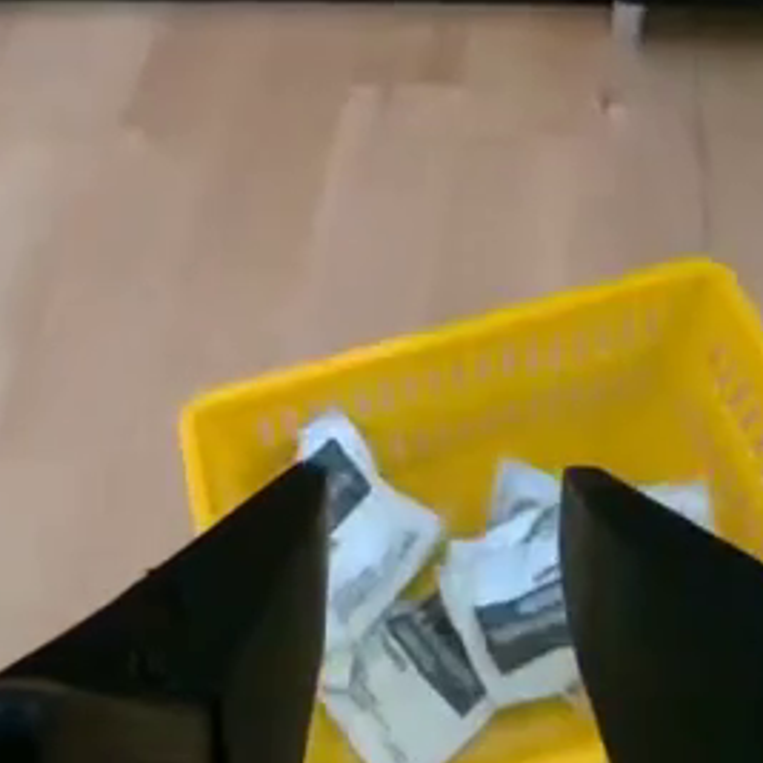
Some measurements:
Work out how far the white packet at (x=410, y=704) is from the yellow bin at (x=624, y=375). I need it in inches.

4.4 inches

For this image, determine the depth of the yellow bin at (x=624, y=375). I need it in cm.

27.3 centimetres

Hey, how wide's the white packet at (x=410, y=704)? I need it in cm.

4.0 centimetres

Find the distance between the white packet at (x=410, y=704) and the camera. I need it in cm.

24.6 centimetres

